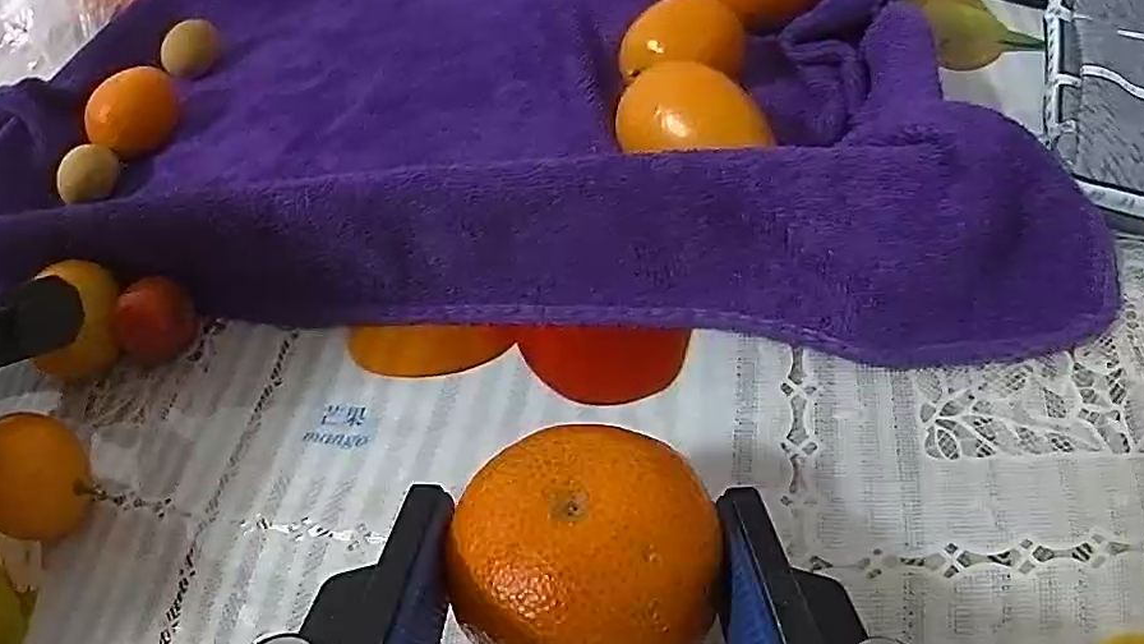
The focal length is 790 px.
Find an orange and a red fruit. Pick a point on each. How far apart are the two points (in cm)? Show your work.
Orange: at (585, 547), depth: about 9.9 cm
Red fruit: at (153, 317), depth: about 18.5 cm
Gap across the image: about 11.6 cm
Depth gap = 18.5 - 9.9 = 8.6 cm
Straight-line distance = sqrt(gap across the image^2 + depth gap^2) = sqrt(11.6^2 + 8.6^2) = 14.4 cm
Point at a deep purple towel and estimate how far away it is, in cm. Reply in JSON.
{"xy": [393, 143], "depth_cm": 23.2}
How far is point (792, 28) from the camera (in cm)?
21.3
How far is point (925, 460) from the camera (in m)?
0.134
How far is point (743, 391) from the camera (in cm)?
15.4
